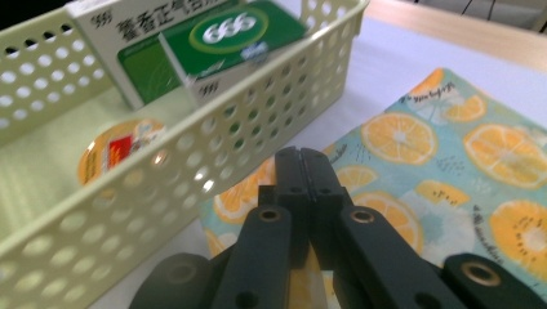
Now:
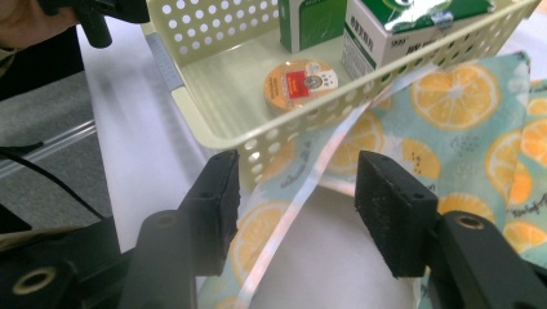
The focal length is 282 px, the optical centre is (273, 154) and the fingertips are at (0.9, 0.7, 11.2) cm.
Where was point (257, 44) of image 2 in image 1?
[96, 105]
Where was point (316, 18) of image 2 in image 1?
[151, 66]
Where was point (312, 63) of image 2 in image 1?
[143, 123]
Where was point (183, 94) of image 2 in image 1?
out of view
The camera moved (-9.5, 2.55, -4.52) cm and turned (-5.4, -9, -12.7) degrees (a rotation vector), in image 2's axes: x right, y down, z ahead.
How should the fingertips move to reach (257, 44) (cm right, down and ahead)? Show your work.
Same point in image 1: (96, 105)
Lens distortion: small
With the camera's turn undone = (96, 105) rotated by (5.4, 9, 12.7) degrees = (165, 51)
Disparity in x = 165 - 257 = -92 px
Pixels from centre = 165 - 273 = -108 px
Depth = (focal length * move right - pixels from centre * move ahead) / disparity = (282 * (-9.5) - (-108) * (-4.52)) / (-92) = (-2679 - 488.16) / (-92) = -3167.16 / (-92) = 34.4 cm
Right of the camera ≈ -1.9 cm
Down from the camera ≈ -13.6 cm
Offset = (right, down, depth) - fingertips = (-1.9, -13.6, 34.4) - (0.9, 0.7, 11.2) = (-2.8, -14.3, 23.2) cm
Between the fingers? no
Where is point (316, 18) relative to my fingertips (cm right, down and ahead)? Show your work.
Same point in image 1: (151, 66)
Lens distortion: small
With the camera's turn undone = (151, 66) rotated by (5.4, 9, 12.7) degrees = (221, 21)
Disparity in x = 221 - 316 = -95 px
Pixels from centre = 221 - 273 = -52 px
Depth = (focal length * move right - pixels from centre * move ahead) / disparity = (282 * (-9.5) - (-52) * (-4.52)) / (-95) = (-2679 - 235.04) / (-95) = -2914.04 / (-95) = 30.7 cm
Right of the camera ≈ 4.8 cm
Down from the camera ≈ -14.9 cm
Offset = (right, down, depth) - fingertips = (4.8, -14.9, 30.7) - (0.9, 0.7, 11.2) = (3.9, -15.6, 19.5) cm
Between the fingers? no
